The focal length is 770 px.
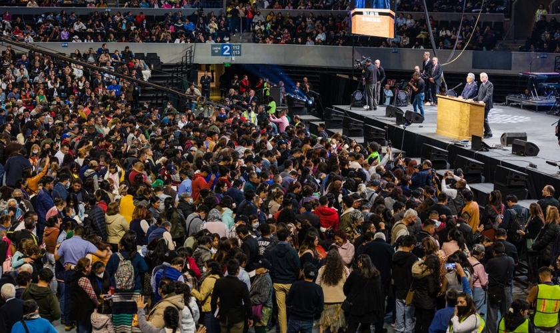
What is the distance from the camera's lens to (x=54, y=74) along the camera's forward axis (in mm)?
23031

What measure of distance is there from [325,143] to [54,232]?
22.5 feet

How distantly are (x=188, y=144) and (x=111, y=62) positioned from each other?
11.7 metres

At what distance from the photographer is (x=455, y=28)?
30.1 meters

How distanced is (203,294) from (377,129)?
39.1 feet

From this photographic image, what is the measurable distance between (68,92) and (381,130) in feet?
30.6

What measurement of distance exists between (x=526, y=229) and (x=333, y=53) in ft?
68.1

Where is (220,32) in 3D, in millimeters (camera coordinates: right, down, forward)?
(-2378, -5353, 30859)

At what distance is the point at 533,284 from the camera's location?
35.3 feet

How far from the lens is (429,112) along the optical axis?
74.4ft

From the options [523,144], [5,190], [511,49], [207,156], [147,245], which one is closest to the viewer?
[147,245]

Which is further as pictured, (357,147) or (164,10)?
(164,10)

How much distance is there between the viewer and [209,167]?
11.8 m

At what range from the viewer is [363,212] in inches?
394

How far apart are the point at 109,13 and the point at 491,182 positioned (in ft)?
63.3

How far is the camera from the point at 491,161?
1598 centimetres

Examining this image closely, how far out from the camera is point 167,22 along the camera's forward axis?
30250 mm

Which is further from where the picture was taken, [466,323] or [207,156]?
[207,156]

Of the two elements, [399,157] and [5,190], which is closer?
[5,190]

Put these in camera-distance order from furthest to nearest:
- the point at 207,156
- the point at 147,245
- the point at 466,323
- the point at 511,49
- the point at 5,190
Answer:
1. the point at 511,49
2. the point at 207,156
3. the point at 5,190
4. the point at 147,245
5. the point at 466,323

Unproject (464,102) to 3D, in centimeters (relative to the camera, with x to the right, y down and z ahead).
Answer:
(415, -145, 1744)

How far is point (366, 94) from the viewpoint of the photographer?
23.0 meters

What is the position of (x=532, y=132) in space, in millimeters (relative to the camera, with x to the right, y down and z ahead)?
(6293, -856, 19312)
